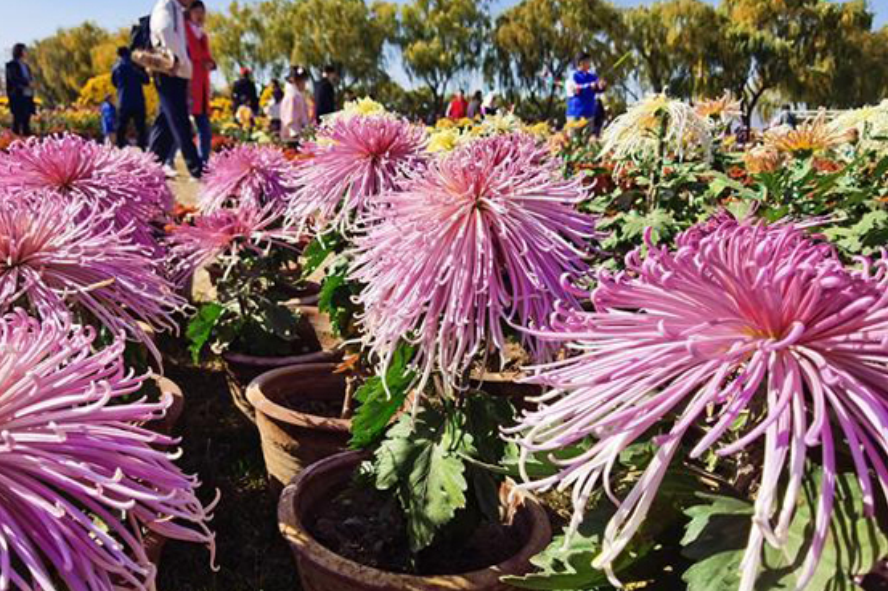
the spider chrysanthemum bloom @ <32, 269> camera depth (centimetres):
62.6
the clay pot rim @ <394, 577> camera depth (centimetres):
68.8
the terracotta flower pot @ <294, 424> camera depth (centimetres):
96.4
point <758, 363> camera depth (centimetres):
39.5
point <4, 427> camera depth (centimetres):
41.6
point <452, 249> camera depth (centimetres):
61.2
